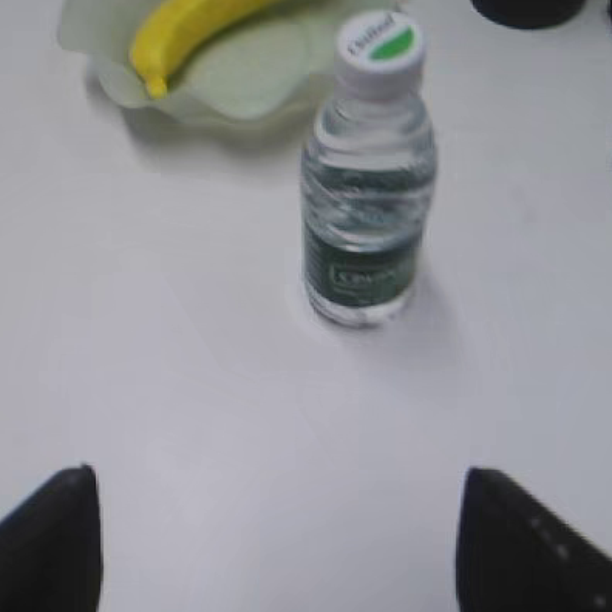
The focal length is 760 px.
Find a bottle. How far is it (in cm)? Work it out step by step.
Location: (371, 159)
Edge pixels: (302, 169), (436, 169)
Size in the image = 436 - 302 = 134 px
Real size ≈ 5.3 cm
Depth = focal length * real size / size in the image = 760 * 5.3 / 134 = 30.1 cm
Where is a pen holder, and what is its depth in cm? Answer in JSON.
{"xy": [526, 2], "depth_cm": 47.4}
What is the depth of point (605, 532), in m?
0.34
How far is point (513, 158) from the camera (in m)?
0.44
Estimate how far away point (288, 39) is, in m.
0.51
